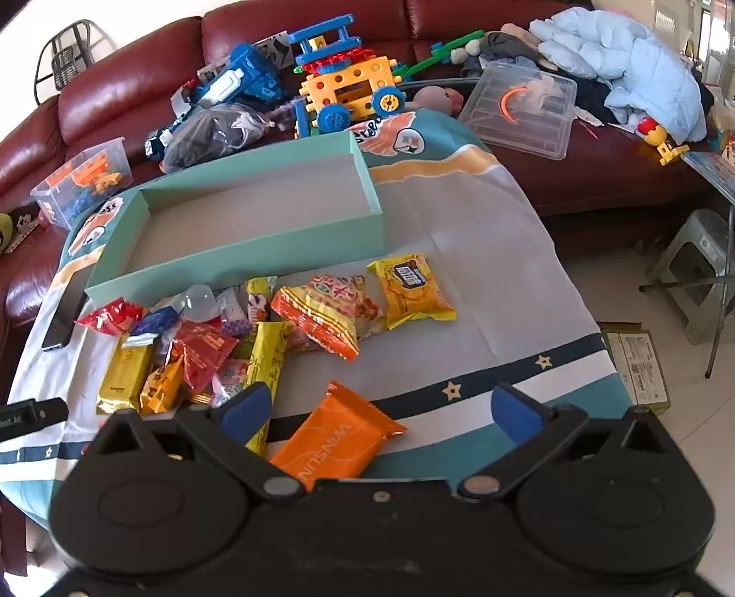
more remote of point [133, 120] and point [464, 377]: point [133, 120]
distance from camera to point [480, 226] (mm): 400
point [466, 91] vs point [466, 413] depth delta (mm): 573
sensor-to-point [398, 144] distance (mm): 557
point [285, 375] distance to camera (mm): 289
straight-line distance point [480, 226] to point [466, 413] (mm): 239
